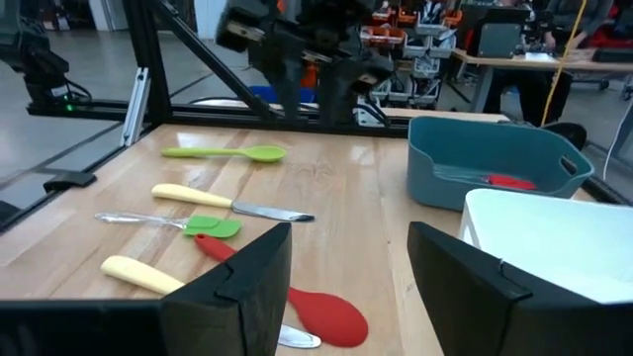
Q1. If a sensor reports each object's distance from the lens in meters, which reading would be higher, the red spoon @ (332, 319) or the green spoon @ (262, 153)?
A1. the green spoon

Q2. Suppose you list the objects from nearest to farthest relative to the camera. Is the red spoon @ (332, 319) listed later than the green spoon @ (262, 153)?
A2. no

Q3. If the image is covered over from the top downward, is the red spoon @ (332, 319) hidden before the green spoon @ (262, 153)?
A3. no

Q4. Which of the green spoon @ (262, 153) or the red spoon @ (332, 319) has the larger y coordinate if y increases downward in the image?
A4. the red spoon

